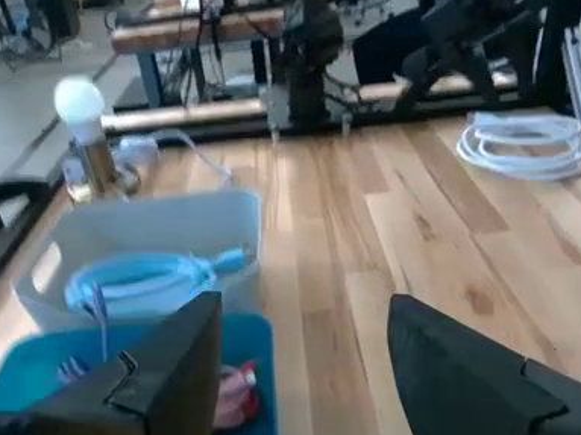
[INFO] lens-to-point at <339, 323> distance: 43.4 cm
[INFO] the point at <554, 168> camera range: 61.7 cm
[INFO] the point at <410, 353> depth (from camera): 9.4 cm
